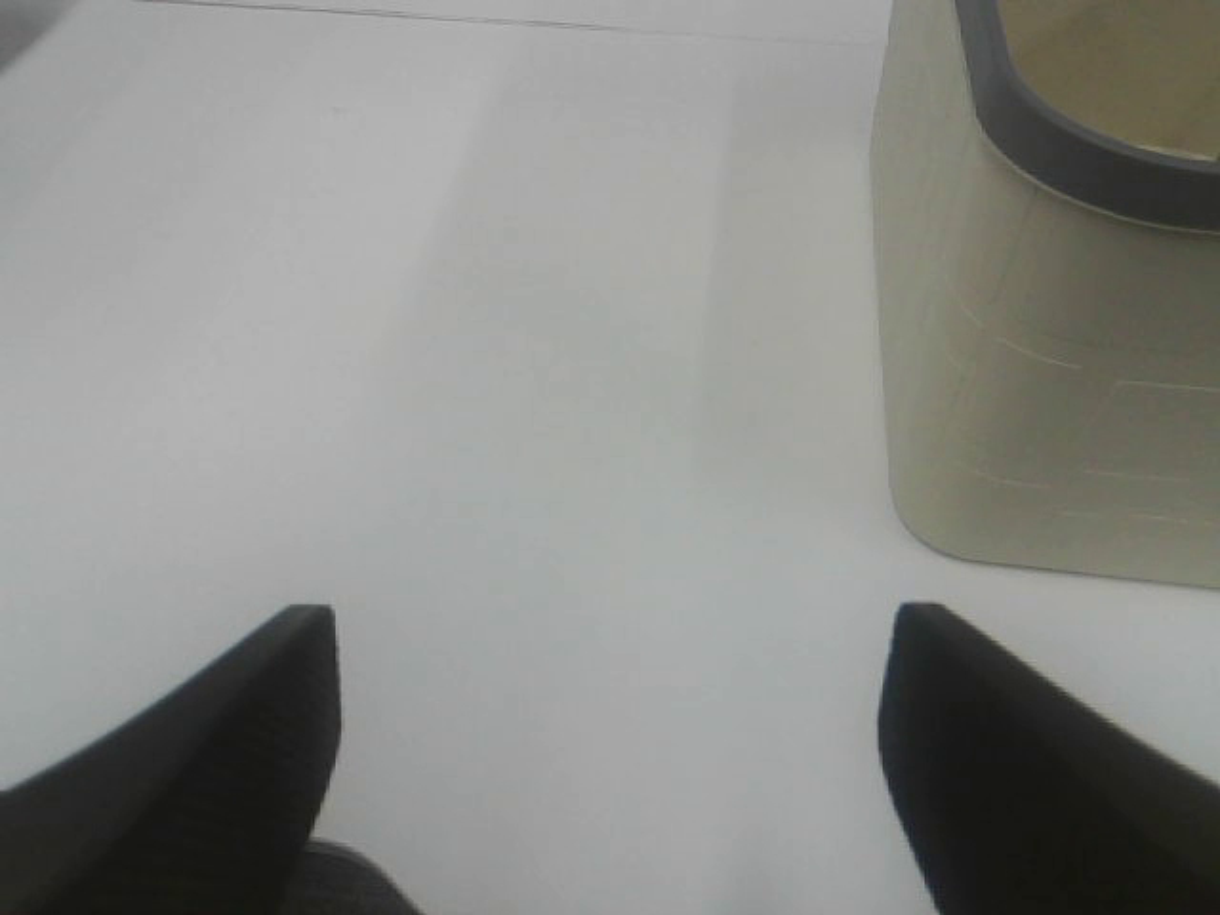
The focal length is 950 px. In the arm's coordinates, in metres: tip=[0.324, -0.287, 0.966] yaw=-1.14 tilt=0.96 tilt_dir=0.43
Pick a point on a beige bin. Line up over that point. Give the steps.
Beige bin: pixel (1049, 344)
Spot straight below the gripper: below the picture
Offset right in the picture ≈ 0.136 m
Offset up in the picture ≈ 0.139 m
Picture right, in the arm's axes = (cos(yaw), sin(yaw)) = (cos(-1.14), sin(-1.14)) = (0.418, -0.909)
Picture up, in the arm's axes = (-sin(yaw), cos(yaw)) = (0.909, 0.418)
Move = offset right × picture right + offset up × picture up = 0.136 × (0.418, -0.909) + 0.139 × (0.909, 0.418) = (0.183, -0.066) m
New position = tip + move = (0.324, -0.287) + (0.183, -0.066) = (0.507, -0.353) m
Length of the move = √(0.183² + (-0.066)²) = 0.195 m
Lined up already (within 0.02 m)? 0.195 ≥ 0.02, so no
